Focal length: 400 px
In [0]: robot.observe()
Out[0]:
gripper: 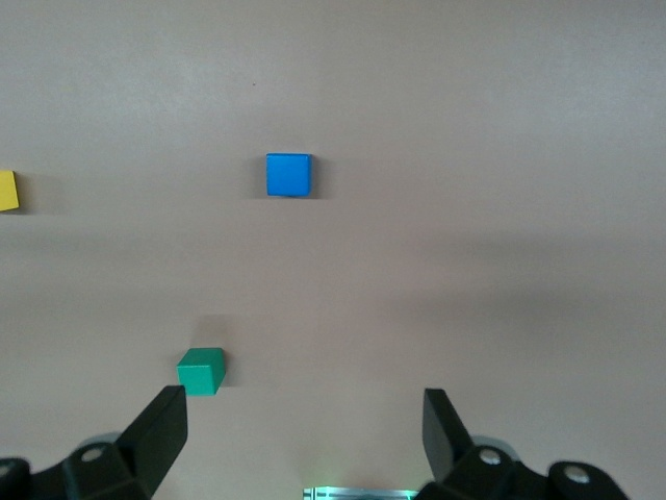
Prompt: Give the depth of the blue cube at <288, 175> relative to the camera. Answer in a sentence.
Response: From where the picture was taken, the blue cube at <288, 175> is about 484 millimeters away.

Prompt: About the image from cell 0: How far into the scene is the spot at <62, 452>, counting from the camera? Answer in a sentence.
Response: Relative to the camera, the spot at <62, 452> sits at a depth of 652 millimeters.

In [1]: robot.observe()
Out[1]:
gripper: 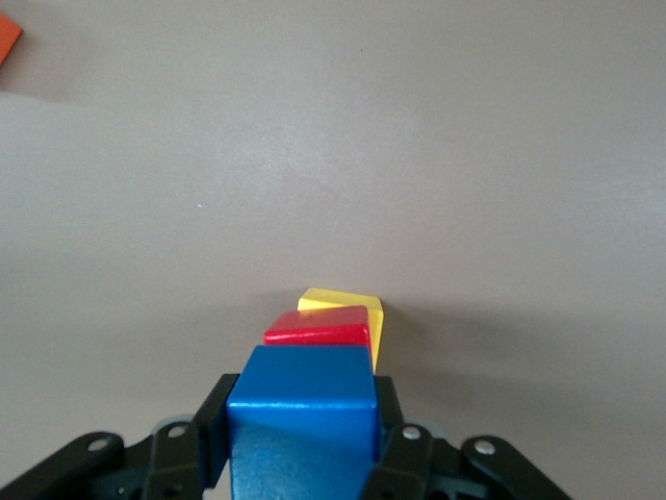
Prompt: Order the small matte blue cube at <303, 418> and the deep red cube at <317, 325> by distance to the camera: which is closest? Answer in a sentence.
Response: Checking the small matte blue cube at <303, 418> against the deep red cube at <317, 325>, the one with less depth is the small matte blue cube.

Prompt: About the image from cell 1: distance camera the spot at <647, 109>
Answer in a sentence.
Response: The estimated depth of the spot at <647, 109> from the camera is 261 millimeters.

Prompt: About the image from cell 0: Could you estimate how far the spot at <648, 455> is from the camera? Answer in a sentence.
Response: The spot at <648, 455> sits 628 millimeters from the camera.

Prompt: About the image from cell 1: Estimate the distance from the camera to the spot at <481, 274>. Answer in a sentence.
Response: Relative to the camera, the spot at <481, 274> sits at a depth of 274 millimeters.

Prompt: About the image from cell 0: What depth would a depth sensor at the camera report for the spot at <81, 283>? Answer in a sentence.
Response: The spot at <81, 283> appears at a camera distance of 577 millimeters.

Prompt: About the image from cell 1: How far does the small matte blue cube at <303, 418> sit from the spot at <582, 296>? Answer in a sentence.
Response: The small matte blue cube at <303, 418> lies at a distance from the spot at <582, 296> of about 226 millimeters.

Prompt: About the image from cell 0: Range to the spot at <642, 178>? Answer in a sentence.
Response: The spot at <642, 178> is at a depth of 521 millimeters.

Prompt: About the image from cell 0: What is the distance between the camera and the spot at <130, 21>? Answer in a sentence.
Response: The spot at <130, 21> lies at roughly 486 millimeters from the camera.

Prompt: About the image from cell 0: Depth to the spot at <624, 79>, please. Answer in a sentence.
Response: The distance from the camera to the spot at <624, 79> is 491 millimeters.

